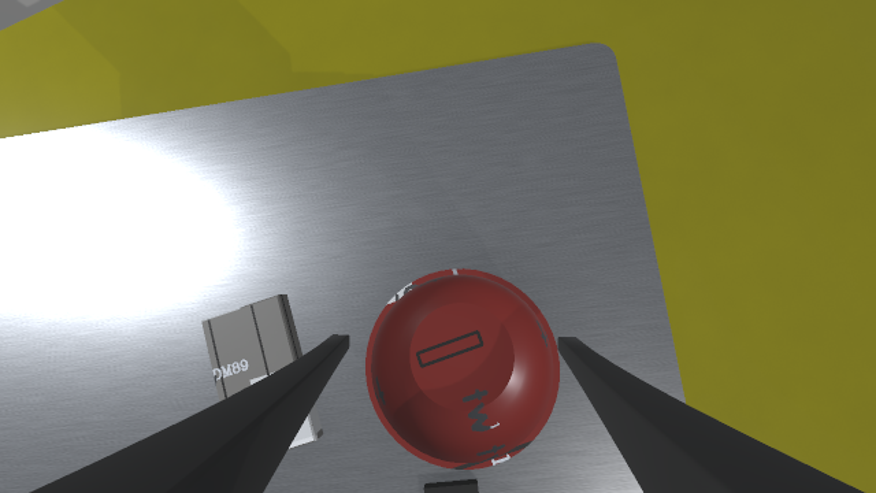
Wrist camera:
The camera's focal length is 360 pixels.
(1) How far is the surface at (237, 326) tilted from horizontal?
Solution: 0°.
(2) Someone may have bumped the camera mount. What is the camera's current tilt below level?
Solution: 81°.
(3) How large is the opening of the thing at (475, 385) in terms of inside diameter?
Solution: 3 in.
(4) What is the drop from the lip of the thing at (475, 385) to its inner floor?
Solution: 1 in.
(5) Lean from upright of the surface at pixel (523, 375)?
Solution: 49°.
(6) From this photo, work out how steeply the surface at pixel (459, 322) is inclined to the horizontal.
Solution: 0°.
